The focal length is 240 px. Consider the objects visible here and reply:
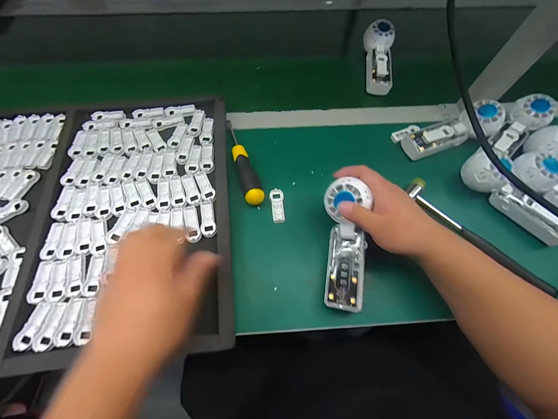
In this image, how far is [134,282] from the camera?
228 mm

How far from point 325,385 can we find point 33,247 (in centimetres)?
45.8

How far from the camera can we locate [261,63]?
0.537 m

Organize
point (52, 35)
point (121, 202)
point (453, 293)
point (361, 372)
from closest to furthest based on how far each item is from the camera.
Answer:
1. point (453, 293)
2. point (361, 372)
3. point (121, 202)
4. point (52, 35)

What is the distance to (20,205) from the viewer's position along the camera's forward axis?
0.375 meters

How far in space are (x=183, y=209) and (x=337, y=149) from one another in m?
0.298

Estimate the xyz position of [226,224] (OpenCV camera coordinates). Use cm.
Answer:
(-7.9, 2.2, 36.6)

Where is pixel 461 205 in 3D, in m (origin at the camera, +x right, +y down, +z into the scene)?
(0.311, -0.007, 0.413)

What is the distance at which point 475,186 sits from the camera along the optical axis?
1.291ft

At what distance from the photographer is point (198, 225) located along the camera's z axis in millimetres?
368

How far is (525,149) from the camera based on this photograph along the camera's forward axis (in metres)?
0.414

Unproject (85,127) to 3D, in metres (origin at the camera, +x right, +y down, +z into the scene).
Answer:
(-0.345, -0.145, 0.432)

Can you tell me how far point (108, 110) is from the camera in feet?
1.477

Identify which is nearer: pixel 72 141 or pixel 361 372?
pixel 361 372

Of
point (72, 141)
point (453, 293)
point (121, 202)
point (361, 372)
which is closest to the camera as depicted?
point (453, 293)

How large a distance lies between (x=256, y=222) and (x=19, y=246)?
13.45 inches

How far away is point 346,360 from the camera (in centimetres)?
34.5

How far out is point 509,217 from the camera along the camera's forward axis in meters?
0.381

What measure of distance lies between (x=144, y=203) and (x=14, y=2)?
67.3 centimetres

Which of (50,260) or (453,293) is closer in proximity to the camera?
(453,293)

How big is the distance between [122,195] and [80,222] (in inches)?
2.68

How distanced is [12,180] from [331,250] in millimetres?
513

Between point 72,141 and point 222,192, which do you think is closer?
point 222,192
